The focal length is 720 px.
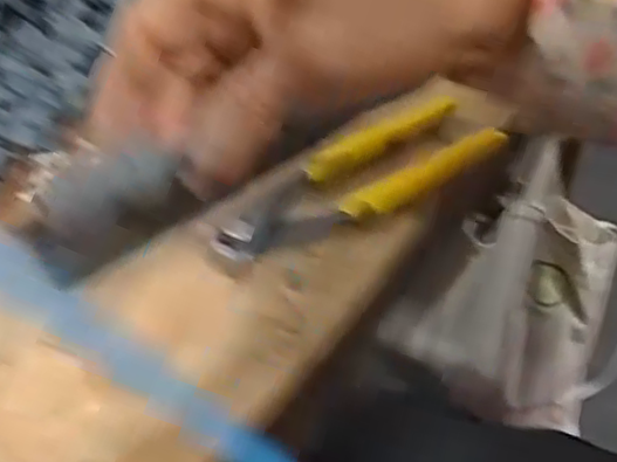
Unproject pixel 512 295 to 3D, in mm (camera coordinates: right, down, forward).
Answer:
(215, 66, 744)

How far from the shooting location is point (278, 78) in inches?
8.74

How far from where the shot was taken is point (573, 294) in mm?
693

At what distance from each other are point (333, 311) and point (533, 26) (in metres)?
0.144

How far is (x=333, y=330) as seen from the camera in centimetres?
30.7

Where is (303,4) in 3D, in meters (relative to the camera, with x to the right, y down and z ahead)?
(-0.001, -0.071, 0.219)

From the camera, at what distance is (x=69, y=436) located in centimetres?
28.0

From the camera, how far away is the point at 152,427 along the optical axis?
279 mm

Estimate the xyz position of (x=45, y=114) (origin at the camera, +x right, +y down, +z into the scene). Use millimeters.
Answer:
(-135, -62, 379)

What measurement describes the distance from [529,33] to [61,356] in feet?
0.727

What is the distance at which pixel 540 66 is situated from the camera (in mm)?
252

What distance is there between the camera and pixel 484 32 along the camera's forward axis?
0.239 metres

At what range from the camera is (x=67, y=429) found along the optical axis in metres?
0.282

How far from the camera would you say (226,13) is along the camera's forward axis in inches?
8.95
